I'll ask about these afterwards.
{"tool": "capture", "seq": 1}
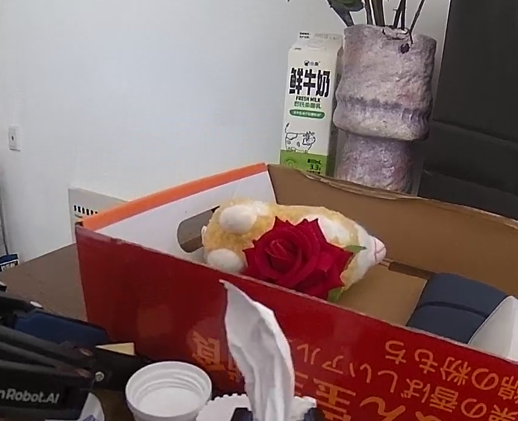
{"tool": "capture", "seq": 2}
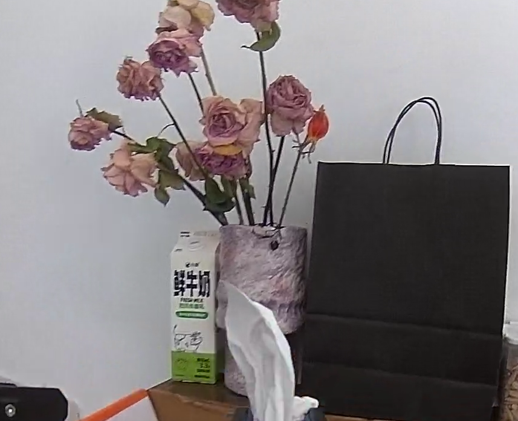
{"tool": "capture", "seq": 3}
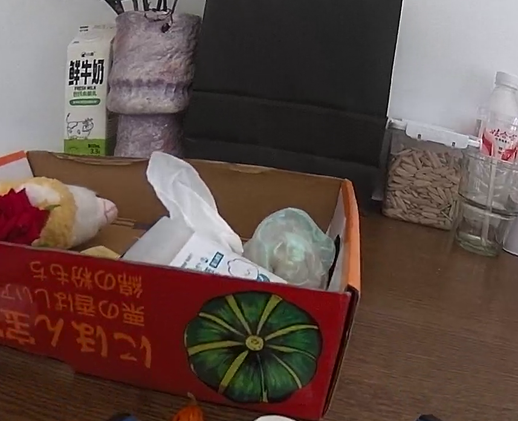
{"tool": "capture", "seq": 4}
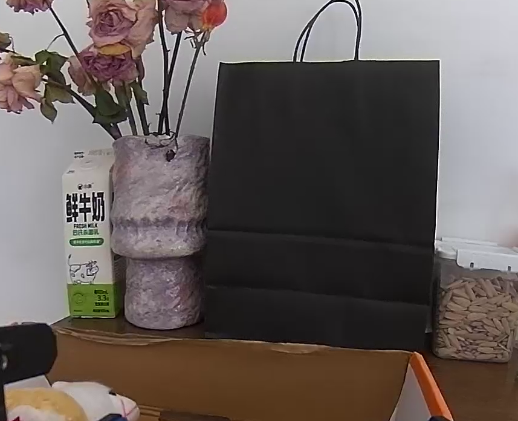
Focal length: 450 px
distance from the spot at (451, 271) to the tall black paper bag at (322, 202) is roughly 15.7 cm
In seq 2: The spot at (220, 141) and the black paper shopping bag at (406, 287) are 28.2 cm apart.
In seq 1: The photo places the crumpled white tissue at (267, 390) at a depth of 11.9 cm.
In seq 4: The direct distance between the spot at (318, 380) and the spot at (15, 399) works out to 20.5 cm.
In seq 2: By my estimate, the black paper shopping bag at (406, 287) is 52.1 cm from the camera.
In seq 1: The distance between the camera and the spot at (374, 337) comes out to 16.1 cm.
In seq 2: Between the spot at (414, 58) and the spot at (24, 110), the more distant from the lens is the spot at (24, 110).
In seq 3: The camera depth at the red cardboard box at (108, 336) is 19.6 cm.
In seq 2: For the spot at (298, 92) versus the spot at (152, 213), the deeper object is the spot at (152, 213).
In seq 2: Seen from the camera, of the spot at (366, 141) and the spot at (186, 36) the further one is the spot at (366, 141).
